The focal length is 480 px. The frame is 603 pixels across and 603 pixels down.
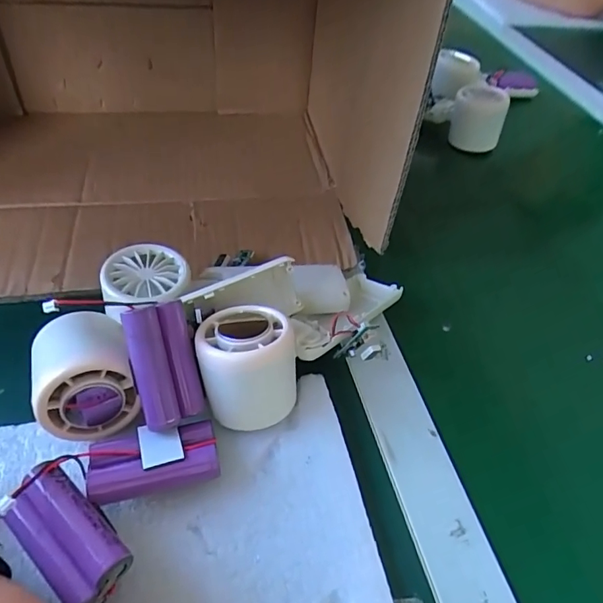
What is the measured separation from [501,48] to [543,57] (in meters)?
0.074

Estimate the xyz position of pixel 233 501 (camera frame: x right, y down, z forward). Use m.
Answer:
(-0.037, 0.109, 0.262)

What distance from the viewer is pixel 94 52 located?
1.776ft

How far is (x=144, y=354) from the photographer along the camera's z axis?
0.253 m

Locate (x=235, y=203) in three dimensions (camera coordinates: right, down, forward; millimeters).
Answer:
(-62, -92, 450)

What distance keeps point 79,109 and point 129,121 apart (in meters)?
0.051

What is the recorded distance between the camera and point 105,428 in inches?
10.75

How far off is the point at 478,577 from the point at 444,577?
0.018 meters

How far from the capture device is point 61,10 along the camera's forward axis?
0.466 m

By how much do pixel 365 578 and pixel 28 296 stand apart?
29.2cm

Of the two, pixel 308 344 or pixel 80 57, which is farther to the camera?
pixel 80 57

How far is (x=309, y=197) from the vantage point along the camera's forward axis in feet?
1.544

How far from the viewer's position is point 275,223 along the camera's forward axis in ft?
1.609

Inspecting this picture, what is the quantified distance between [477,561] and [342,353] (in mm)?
140

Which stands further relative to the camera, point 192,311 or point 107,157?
point 107,157

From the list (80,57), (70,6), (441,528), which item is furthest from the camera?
(80,57)

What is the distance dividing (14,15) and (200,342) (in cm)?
40.8

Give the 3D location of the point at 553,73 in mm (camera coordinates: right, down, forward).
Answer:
(335, -303, 638)

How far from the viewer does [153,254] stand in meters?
0.322

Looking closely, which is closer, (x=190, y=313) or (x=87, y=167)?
(x=190, y=313)

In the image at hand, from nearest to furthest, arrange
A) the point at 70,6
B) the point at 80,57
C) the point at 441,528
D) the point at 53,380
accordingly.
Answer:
1. the point at 53,380
2. the point at 441,528
3. the point at 70,6
4. the point at 80,57

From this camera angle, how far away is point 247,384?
26.1 cm

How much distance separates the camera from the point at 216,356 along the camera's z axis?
25.8 centimetres
